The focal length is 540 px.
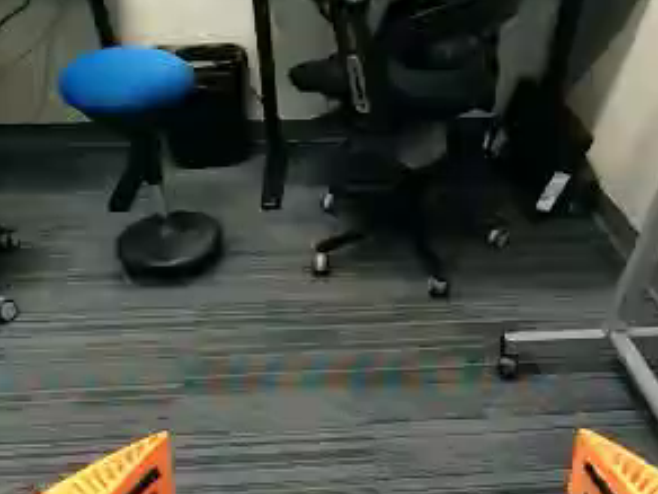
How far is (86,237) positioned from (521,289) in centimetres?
142.0

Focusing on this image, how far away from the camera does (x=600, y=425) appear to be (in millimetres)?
1155

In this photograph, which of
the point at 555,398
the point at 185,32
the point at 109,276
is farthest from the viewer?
the point at 185,32

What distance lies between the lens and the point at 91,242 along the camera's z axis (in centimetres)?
183.6

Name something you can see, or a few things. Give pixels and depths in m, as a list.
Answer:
- blue stool (129,84): 1.343 m

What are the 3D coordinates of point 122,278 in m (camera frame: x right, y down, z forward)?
(-0.626, 0.100, 1.674)

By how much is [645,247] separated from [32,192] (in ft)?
6.75

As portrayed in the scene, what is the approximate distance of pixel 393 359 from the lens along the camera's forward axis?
135.2 cm

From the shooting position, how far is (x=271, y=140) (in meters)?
2.20

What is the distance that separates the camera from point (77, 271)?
5.599ft

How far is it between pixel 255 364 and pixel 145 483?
121.1 centimetres

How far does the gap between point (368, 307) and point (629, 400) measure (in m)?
0.71

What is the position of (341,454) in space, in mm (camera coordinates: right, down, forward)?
(26, 448, 1116)

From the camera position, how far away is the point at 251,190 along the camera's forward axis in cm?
213.1

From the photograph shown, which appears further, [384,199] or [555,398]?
[384,199]

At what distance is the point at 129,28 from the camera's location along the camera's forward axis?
7.356 feet

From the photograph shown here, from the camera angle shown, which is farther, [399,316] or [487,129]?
[487,129]

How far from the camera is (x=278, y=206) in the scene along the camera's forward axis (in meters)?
2.02
